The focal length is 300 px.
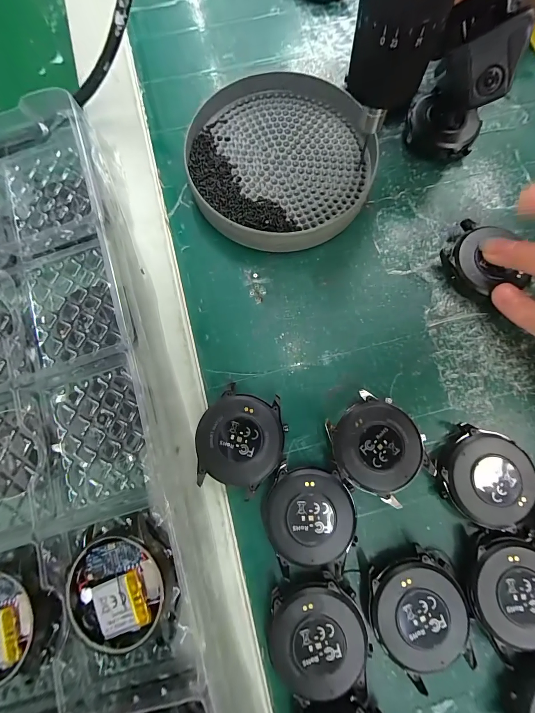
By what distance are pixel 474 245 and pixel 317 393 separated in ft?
0.408

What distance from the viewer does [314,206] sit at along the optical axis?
18.3 centimetres

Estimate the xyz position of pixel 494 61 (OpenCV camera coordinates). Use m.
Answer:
(0.107, -0.139, 0.141)

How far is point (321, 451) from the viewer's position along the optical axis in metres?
0.159

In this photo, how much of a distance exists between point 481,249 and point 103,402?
0.224 meters

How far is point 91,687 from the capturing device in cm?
12.8

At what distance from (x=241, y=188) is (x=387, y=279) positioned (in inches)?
4.15

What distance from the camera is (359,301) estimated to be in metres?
0.179

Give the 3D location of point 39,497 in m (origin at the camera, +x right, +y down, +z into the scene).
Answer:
(-0.113, 0.070, 0.148)

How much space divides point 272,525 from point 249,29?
335 mm

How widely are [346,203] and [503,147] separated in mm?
121

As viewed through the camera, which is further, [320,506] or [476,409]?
[476,409]

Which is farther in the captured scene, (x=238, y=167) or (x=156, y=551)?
(x=238, y=167)

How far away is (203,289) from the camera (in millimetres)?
181

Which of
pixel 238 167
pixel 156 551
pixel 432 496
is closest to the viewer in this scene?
pixel 156 551

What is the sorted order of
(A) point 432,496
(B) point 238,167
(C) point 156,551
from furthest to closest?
(B) point 238,167
(A) point 432,496
(C) point 156,551

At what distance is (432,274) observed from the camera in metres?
0.181

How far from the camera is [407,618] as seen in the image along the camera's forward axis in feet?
0.444

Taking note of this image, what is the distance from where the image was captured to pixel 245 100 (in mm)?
198

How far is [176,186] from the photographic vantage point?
0.196 metres

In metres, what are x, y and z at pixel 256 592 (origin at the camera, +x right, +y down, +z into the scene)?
(-0.005, 0.116, 0.147)

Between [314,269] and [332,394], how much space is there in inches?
3.03

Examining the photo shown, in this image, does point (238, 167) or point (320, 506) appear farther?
point (238, 167)
